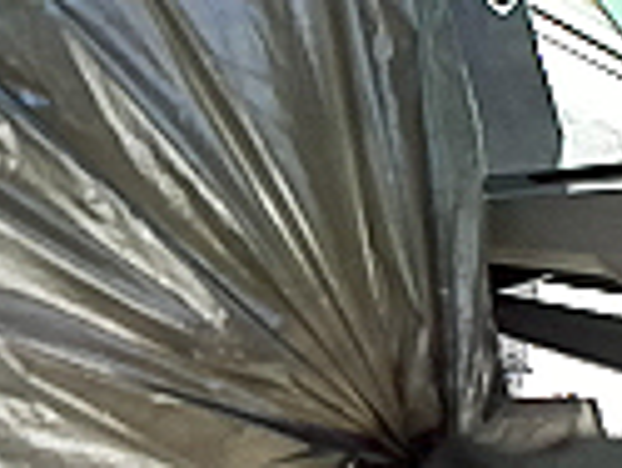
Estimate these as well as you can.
In terms of depth, which comes first from the camera: point (360, 400) or point (589, 201)? Reply in plain English.
That's point (360, 400).

Say the depth of point (589, 211). (in centimeters) Reply in plain English.
It's about 17.6 cm away.

How far from the camera would you say point (360, 430) is, in centimeters? Reply in plain English.
Looks like 13.1 cm.

Can you tell me whether point (519, 72) or point (340, 360) is closer to the camera? Reply in plain English.
point (340, 360)

